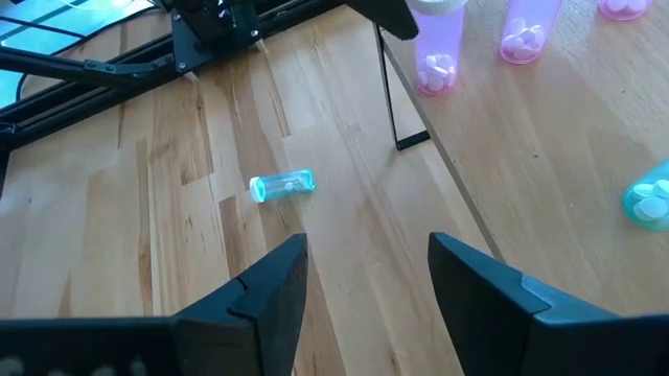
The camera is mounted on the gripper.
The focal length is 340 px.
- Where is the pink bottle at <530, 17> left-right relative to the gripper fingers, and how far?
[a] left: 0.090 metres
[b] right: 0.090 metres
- [b] right: 0.090 metres
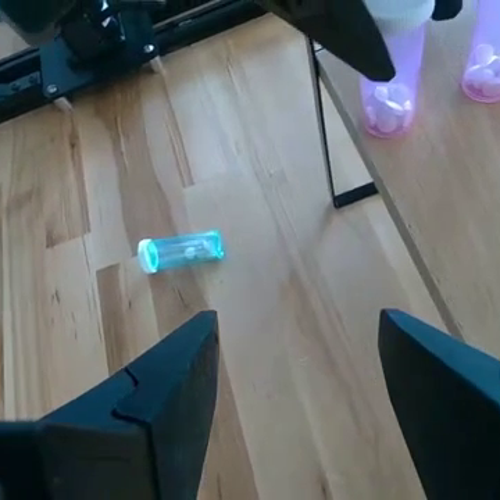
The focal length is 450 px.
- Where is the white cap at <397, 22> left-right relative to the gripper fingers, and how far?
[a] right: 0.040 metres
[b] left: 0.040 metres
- [a] right: 0.040 metres
